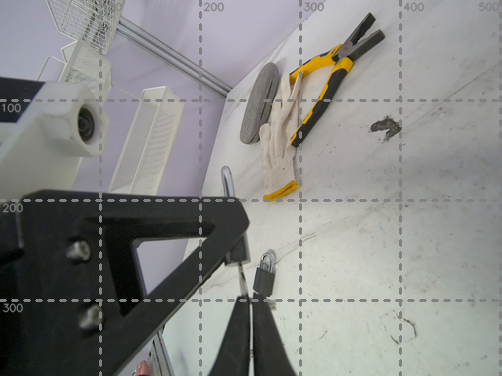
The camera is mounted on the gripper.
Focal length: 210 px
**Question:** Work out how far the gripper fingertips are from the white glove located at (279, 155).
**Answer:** approx 264 mm

